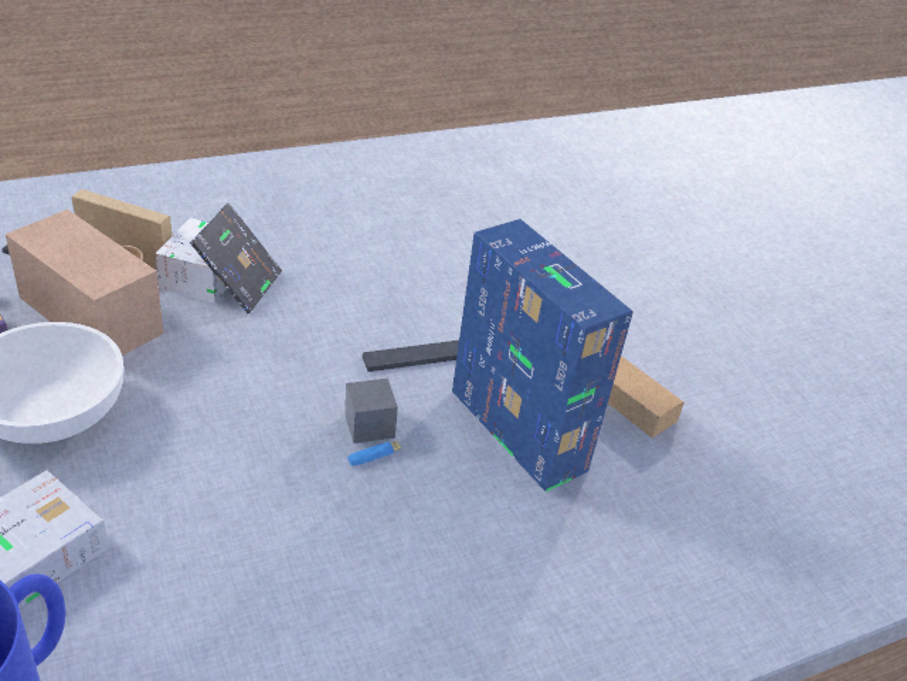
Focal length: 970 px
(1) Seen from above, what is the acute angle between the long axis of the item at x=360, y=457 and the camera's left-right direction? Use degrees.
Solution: Roughly 29 deg
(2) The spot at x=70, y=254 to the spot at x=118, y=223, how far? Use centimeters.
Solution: Roughly 10 centimeters
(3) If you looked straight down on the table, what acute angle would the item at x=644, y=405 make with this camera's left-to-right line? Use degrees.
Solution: Roughly 49 deg
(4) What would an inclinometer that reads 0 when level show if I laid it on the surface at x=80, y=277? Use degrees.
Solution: Roughly 1 deg
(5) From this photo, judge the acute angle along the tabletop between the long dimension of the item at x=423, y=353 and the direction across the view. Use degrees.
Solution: Roughly 18 deg
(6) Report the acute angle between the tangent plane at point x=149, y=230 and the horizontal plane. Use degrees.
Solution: Roughly 90 deg
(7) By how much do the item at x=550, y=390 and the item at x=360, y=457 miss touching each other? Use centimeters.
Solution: Roughly 7 centimeters
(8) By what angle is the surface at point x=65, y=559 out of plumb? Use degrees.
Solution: Roughly 0 deg
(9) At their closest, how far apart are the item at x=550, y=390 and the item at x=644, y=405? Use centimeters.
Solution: Roughly 6 centimeters
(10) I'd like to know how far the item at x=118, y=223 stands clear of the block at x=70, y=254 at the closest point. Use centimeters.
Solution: Roughly 3 centimeters
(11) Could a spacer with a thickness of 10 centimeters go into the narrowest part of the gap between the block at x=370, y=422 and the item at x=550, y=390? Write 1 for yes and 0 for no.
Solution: 0
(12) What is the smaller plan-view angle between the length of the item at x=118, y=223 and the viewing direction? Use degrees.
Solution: Roughly 75 deg
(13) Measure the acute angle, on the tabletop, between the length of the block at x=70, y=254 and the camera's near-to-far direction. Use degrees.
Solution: Roughly 55 deg
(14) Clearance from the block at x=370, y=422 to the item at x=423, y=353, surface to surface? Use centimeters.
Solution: Roughly 5 centimeters
